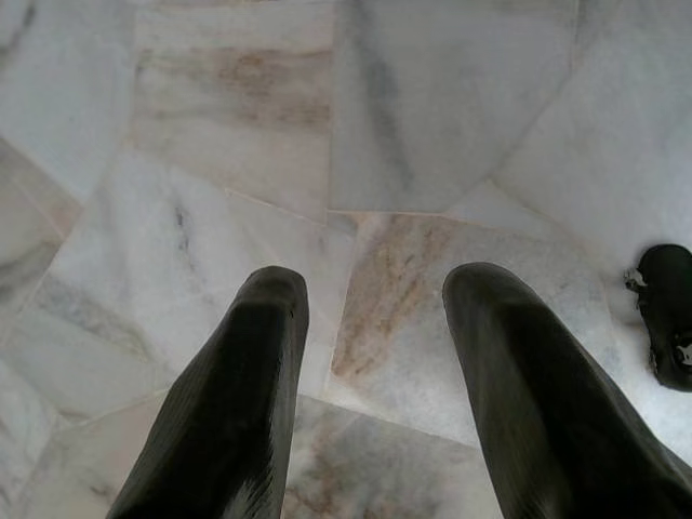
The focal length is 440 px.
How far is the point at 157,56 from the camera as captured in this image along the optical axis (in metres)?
0.709

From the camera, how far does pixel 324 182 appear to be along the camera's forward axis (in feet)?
2.162

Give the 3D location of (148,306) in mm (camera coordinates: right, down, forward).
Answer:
(-338, 74, 728)

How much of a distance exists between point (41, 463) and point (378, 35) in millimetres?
939

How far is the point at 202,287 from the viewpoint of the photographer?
0.705 meters

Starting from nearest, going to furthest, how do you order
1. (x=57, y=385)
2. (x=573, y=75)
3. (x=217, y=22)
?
(x=573, y=75)
(x=217, y=22)
(x=57, y=385)

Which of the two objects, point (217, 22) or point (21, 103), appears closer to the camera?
point (217, 22)

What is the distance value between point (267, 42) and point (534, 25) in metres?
0.386

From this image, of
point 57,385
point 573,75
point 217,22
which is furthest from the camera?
point 57,385

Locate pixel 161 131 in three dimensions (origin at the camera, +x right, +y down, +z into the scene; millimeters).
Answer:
(-309, -213, 710)

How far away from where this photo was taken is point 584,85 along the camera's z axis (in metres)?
0.592

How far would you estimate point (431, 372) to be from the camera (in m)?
0.645

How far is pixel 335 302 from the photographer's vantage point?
66.3cm

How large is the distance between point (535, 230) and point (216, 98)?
1.705 ft

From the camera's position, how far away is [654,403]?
23.59 inches

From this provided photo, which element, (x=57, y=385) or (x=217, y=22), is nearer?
(x=217, y=22)

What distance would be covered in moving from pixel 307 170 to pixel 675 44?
519 millimetres

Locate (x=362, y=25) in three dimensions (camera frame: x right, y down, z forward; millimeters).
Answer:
(16, -347, 640)

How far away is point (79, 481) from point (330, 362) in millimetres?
531

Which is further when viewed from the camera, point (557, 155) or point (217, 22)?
point (217, 22)

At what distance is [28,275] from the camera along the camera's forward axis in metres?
0.776

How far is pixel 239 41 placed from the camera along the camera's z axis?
0.676 m

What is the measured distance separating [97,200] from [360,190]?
17.90 inches
